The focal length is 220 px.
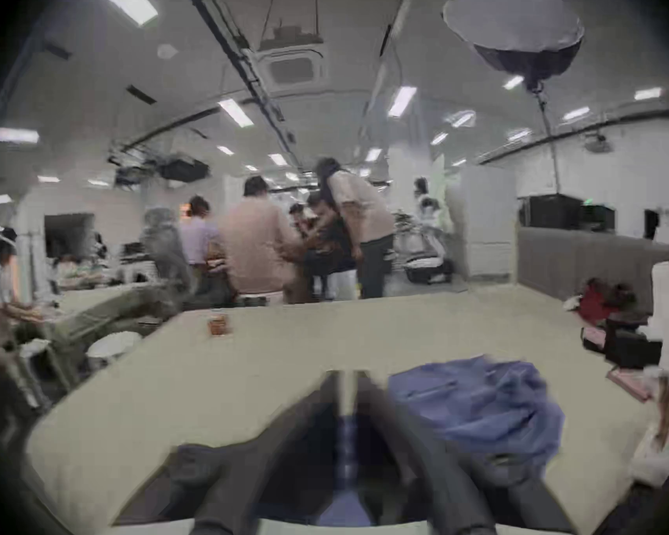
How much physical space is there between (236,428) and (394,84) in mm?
6012

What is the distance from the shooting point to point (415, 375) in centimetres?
44.4

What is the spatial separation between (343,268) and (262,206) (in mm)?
995

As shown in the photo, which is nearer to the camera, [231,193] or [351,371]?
[351,371]

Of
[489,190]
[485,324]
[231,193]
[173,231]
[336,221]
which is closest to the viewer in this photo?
[485,324]

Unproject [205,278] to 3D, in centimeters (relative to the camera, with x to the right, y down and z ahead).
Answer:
(-104.1, 8.1, 161.3)

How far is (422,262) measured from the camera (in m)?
2.970

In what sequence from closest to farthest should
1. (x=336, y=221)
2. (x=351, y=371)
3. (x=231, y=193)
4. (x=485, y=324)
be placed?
1. (x=351, y=371)
2. (x=485, y=324)
3. (x=336, y=221)
4. (x=231, y=193)

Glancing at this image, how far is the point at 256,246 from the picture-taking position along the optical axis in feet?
4.501

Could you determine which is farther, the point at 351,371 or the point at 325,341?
the point at 325,341

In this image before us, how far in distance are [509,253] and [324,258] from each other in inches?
112.42

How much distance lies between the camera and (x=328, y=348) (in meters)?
0.655

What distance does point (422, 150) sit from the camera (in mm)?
5072

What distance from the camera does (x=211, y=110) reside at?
3617 mm

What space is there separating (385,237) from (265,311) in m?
0.862

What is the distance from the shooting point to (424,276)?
118.34 inches

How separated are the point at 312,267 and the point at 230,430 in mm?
1819

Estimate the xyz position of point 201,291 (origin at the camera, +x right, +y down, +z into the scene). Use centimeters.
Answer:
(-106.0, 17.7, 156.4)

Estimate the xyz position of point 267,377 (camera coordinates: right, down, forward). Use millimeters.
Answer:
(-178, 284, 519)

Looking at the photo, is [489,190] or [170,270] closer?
[170,270]

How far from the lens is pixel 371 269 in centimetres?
143.1

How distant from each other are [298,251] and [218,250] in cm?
73.4

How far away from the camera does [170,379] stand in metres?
0.484
